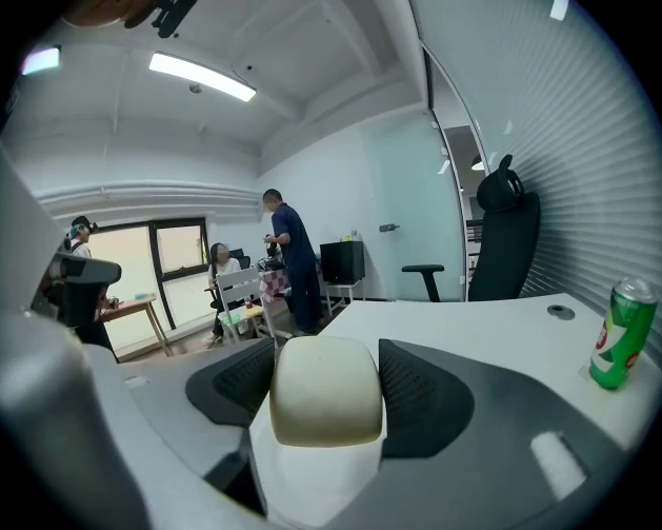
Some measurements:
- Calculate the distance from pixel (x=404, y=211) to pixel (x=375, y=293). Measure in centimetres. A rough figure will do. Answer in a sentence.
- Pixel (x=404, y=211) and pixel (x=375, y=293) sit about 110 cm from each other.
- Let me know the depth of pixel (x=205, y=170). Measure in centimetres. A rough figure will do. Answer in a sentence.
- From where the picture was taken, pixel (x=205, y=170) is about 202 cm away.
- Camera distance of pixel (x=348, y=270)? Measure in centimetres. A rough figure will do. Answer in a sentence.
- From the lens, pixel (x=348, y=270) is about 179 cm away.
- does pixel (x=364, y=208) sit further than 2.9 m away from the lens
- Nope
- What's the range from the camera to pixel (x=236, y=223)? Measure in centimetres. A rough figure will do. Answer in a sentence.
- Relative to the camera, pixel (x=236, y=223) sits at a depth of 266 cm.
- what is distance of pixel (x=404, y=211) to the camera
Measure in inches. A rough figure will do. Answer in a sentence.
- The range from the camera to pixel (x=404, y=211) is 65 in.
